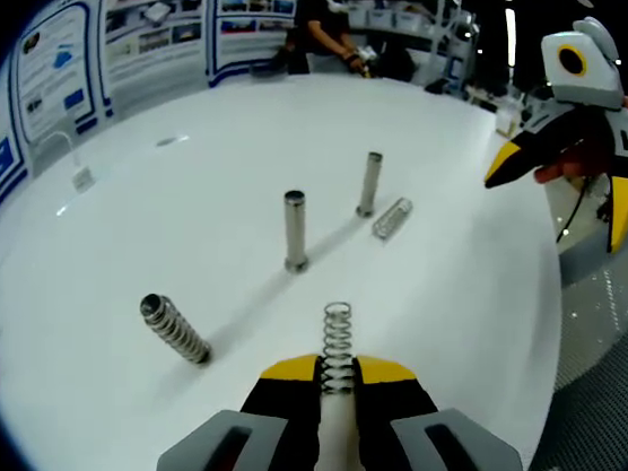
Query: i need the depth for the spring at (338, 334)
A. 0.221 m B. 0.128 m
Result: B. 0.128 m
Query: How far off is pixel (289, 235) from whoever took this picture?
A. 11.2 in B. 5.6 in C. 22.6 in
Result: B. 5.6 in
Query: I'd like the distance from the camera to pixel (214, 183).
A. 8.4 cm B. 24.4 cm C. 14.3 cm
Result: B. 24.4 cm
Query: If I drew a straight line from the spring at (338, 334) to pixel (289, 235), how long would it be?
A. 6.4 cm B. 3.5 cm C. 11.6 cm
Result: A. 6.4 cm
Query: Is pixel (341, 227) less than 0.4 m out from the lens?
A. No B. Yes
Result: B. Yes
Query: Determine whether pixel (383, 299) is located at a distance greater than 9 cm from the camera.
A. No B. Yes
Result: B. Yes
